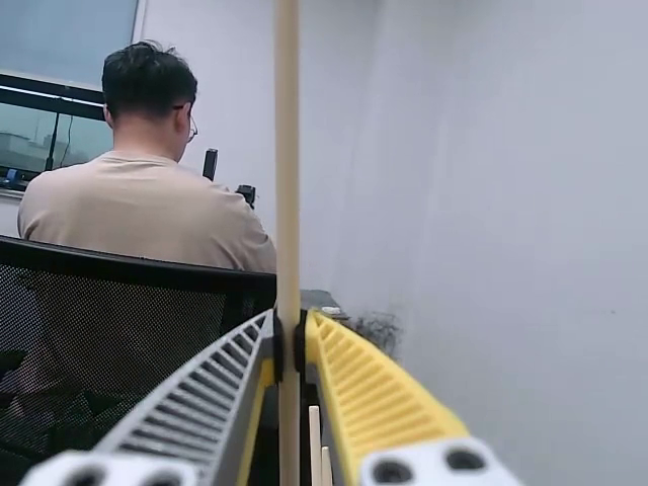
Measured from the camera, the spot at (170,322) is 0.63 m away.
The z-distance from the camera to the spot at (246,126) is 2.24 m.
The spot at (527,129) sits 1.18 m from the camera.
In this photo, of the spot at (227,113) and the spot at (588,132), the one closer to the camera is the spot at (588,132).
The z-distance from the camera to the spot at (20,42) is 2.38 m.
